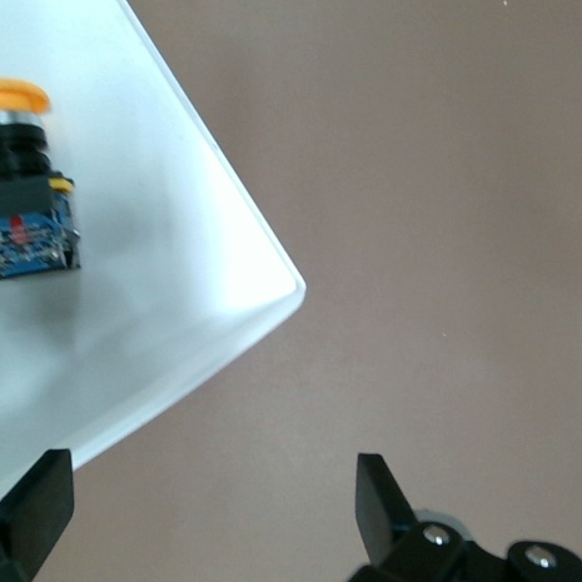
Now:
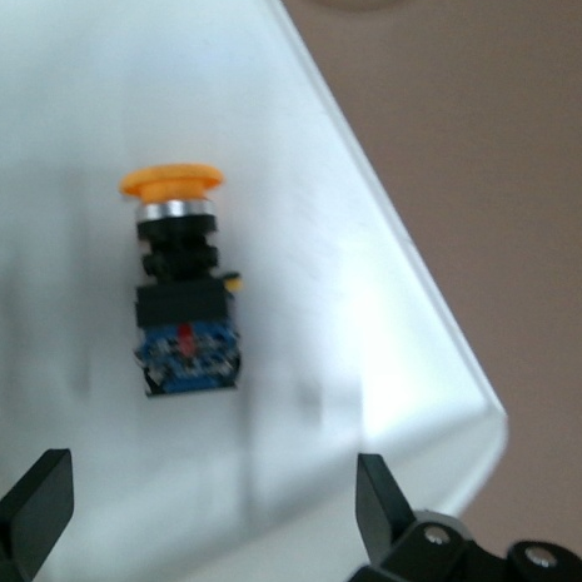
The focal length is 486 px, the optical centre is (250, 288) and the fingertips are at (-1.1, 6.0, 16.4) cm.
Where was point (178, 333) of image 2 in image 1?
[10, 224]
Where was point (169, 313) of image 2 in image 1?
[1, 208]
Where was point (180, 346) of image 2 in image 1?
[13, 235]
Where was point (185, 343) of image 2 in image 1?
[17, 233]
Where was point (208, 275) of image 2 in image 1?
[35, 176]
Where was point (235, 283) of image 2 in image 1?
[60, 182]
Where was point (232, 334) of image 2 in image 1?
[58, 224]
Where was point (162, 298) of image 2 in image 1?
out of view
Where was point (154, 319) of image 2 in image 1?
out of view
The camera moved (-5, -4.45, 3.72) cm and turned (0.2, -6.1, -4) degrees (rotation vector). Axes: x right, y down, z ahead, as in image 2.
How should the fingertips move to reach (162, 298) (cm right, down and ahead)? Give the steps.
Match in image 1: out of view, so can't triangulate
Depth ≈ 18.1 cm
Right of the camera = (x - centre x) · depth / focal length = (162 - 250) · 18.1 / 486 = -3.3 cm
Down from the camera = (y - centre y) · depth / focal length = (298 - 288) · 18.1 / 486 = 0.4 cm
From the fingertips = (right, down, depth) - fingertips = (-3.3, 0.4, 18.1) - (-1.1, 6.0, 16.4) = (-2.2, -5.6, 1.7) cm
If I closed now, would that point be between the fingertips? no
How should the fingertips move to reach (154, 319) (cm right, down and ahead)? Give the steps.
Match in image 1: out of view, so can't triangulate
Depth ≈ 18.1 cm
Right of the camera = (x - centre x) · depth / focal length = (154 - 250) · 18.1 / 486 = -3.6 cm
Down from the camera = (y - centre y) · depth / focal length = (319 - 288) · 18.1 / 486 = 1.2 cm
From the fingertips = (right, down, depth) - fingertips = (-3.6, 1.2, 18.1) - (-1.1, 6.0, 16.4) = (-2.5, -4.8, 1.7) cm
If I closed now, would that point be between the fingertips? no
